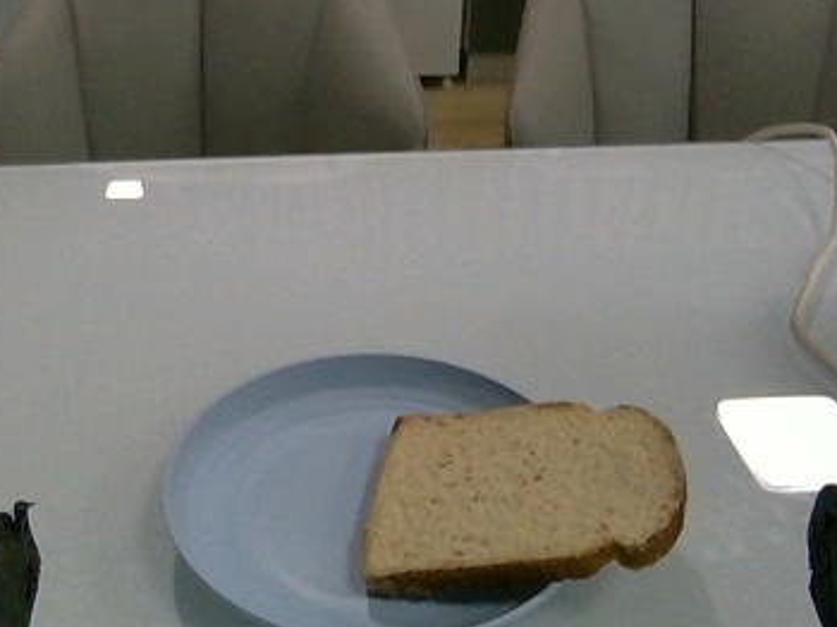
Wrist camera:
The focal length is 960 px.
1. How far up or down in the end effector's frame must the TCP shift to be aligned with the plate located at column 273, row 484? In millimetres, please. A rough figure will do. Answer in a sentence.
It's 254 millimeters down.
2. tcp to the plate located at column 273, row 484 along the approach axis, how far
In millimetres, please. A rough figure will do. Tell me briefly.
Around 293 millimeters to go.
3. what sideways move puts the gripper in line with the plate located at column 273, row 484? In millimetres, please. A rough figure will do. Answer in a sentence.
It's 26 millimeters left.
